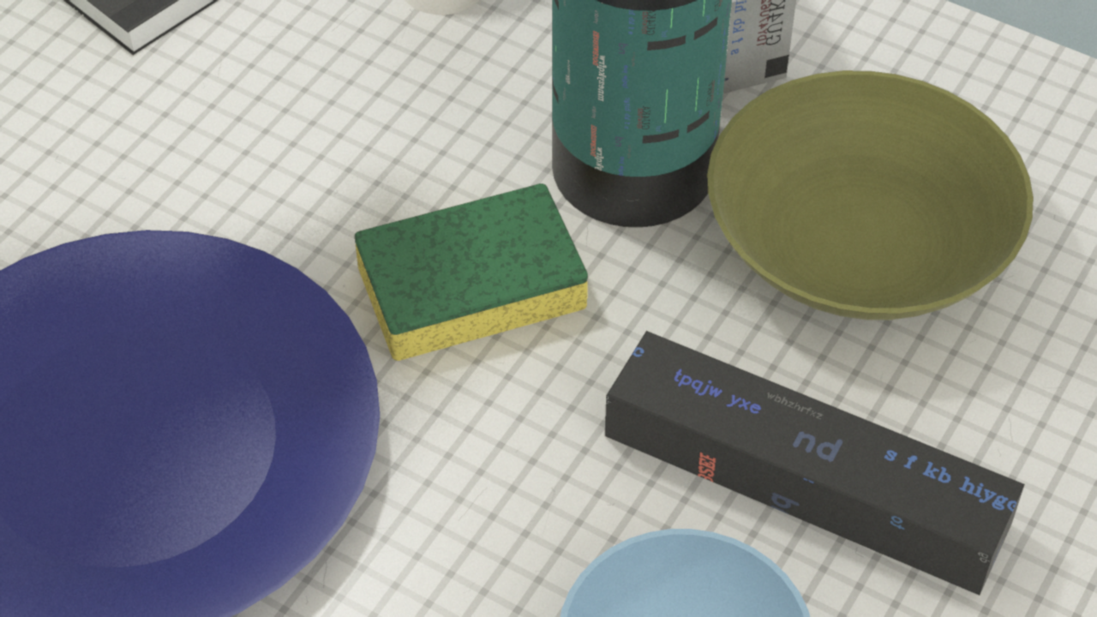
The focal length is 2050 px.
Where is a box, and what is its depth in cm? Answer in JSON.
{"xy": [812, 461], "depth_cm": 94.2}
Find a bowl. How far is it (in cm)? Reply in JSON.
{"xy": [870, 194], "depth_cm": 108.5}
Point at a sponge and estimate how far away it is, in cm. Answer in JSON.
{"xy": [470, 271], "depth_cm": 102.2}
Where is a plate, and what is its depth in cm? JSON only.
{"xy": [172, 426], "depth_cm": 99.3}
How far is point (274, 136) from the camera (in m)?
1.12
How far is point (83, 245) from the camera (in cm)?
104.3
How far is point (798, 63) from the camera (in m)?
1.15
